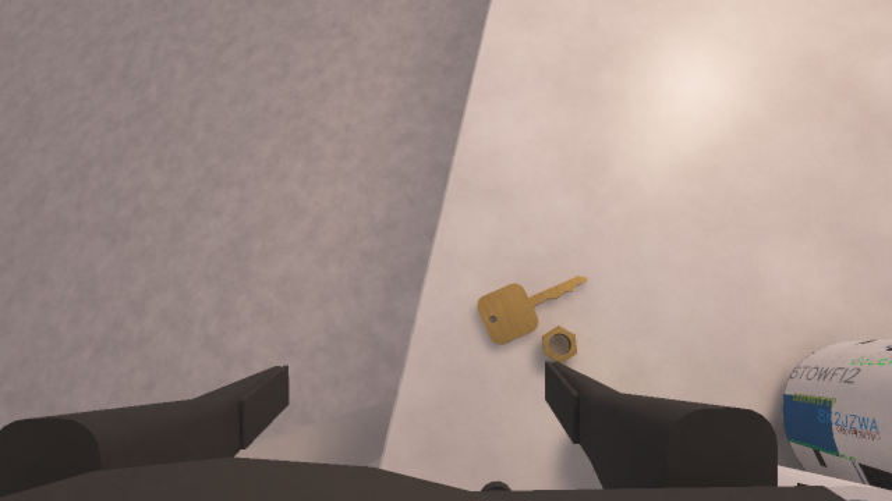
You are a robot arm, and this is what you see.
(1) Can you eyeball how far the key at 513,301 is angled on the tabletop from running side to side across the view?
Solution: 22 degrees
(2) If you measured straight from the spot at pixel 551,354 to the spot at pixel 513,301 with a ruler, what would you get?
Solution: 33 mm
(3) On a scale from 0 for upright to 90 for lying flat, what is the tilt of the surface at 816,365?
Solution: 0 degrees
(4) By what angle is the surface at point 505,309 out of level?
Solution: 0 degrees
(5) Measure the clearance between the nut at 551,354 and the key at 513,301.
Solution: 5 mm
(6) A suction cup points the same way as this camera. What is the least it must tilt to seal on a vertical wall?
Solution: 70 degrees
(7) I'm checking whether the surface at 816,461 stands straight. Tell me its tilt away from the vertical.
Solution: 0 degrees
